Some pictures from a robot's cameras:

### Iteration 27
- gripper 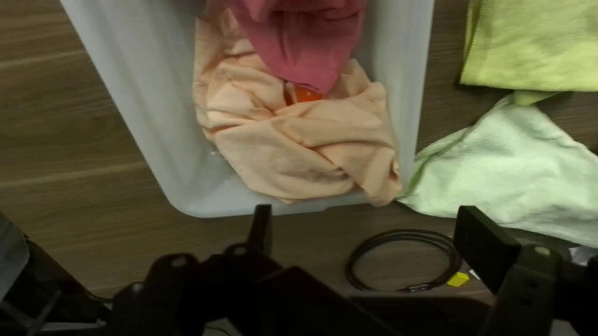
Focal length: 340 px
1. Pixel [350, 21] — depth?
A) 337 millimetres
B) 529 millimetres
A)
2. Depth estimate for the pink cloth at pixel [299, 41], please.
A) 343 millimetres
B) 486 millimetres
A)
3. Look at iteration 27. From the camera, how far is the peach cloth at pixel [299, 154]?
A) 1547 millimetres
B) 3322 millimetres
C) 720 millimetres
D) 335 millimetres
D)
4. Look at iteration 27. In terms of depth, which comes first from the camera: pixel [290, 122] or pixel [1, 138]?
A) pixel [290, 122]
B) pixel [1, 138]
A)

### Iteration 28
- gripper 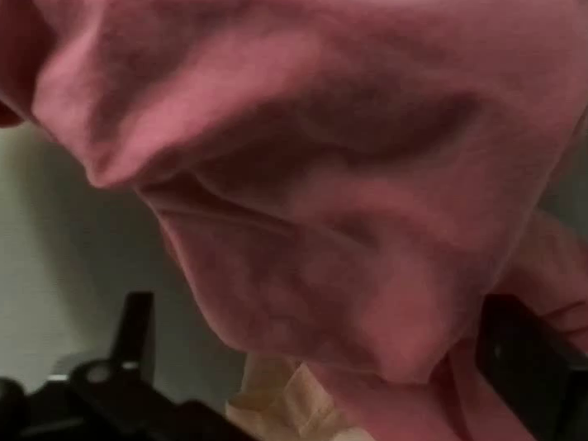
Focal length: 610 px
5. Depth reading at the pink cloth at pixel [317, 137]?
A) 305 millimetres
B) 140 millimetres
B)
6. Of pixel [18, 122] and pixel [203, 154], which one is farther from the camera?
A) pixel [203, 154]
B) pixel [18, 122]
B)
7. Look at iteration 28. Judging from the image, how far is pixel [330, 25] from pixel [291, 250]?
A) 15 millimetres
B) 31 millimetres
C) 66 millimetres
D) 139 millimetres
C)
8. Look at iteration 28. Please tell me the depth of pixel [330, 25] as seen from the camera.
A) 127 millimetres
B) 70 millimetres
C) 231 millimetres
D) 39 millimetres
A)

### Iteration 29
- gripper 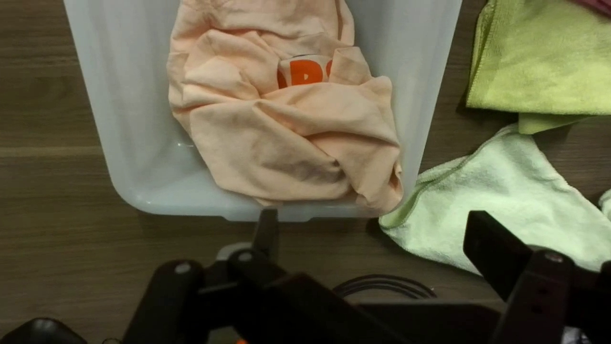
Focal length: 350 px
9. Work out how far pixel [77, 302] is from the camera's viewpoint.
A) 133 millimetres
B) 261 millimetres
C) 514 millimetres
C)
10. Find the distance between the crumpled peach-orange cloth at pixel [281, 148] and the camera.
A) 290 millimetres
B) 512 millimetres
A)
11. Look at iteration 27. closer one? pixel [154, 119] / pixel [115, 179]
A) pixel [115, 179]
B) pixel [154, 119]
B)
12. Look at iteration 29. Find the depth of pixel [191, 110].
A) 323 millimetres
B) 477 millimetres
A)
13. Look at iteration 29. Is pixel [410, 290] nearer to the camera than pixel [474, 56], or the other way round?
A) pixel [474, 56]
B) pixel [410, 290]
A)
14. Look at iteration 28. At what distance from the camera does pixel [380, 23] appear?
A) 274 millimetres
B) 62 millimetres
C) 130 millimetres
C)
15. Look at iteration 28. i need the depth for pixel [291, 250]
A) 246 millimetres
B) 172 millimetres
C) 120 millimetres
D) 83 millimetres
B)
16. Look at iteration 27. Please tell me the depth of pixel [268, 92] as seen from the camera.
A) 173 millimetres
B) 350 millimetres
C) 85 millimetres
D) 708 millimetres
B)
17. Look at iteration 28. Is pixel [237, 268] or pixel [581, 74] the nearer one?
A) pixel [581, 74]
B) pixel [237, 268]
A)
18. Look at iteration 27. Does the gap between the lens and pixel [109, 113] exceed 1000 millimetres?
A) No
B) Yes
A)
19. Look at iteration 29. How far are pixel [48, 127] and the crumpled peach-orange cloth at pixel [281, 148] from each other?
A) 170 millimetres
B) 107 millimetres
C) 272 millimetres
C)
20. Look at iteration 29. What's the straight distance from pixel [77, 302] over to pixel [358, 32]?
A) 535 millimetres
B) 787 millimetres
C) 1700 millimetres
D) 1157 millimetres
A)
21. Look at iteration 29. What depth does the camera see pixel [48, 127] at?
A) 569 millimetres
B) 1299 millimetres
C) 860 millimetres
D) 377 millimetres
D)
